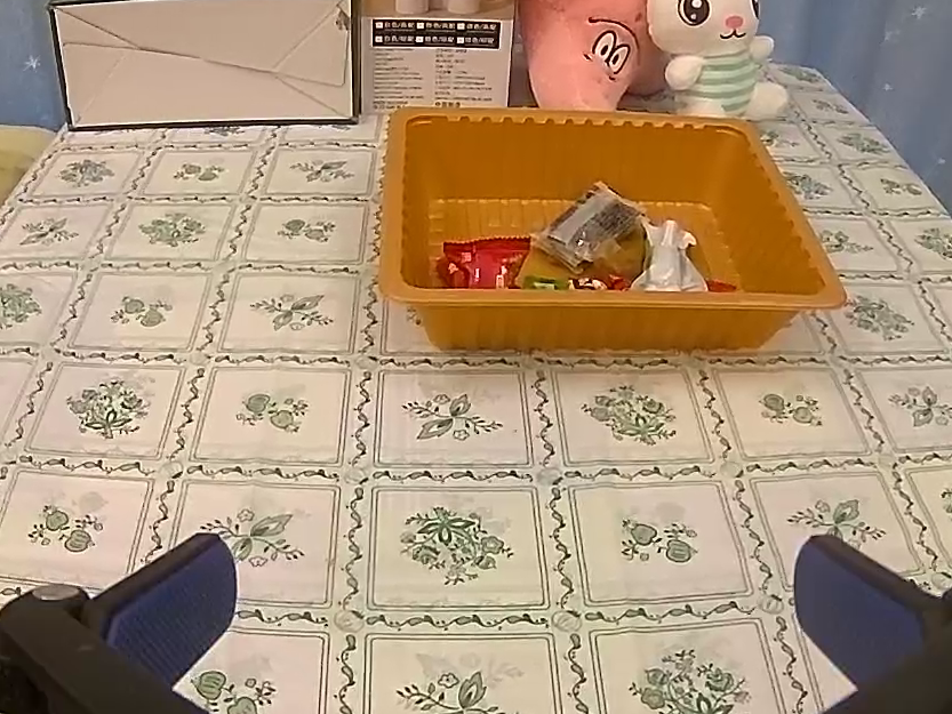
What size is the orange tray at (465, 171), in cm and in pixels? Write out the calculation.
True size ≈ 26.9 cm
Edge pixels: (384, 228), (813, 232)
Apparent size = √((813 − 384)² + (232 − 228)²) = 429 px
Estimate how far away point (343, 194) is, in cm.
62.9
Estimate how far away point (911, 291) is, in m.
0.59
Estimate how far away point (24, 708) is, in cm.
8.1
